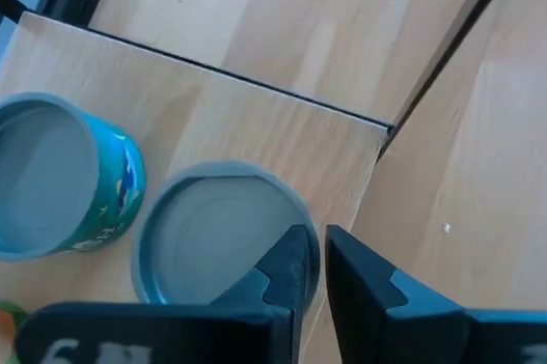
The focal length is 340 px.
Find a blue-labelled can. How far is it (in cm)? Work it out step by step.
Position in the image: (40, 188)
Edges: (32, 93), (57, 252)
Apparent size = sqrt((57 - 32)^2 + (252 - 93)^2) = 161 px
Physical size ≈ 6.3 cm
Depth = focal length * physical size / apparent size = 340 * 6.3 / 161 = 13.3 cm
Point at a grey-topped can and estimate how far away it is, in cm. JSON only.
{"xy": [207, 240], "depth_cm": 13.0}
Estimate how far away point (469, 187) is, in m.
0.176
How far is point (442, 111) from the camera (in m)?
0.183
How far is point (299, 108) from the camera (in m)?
0.148
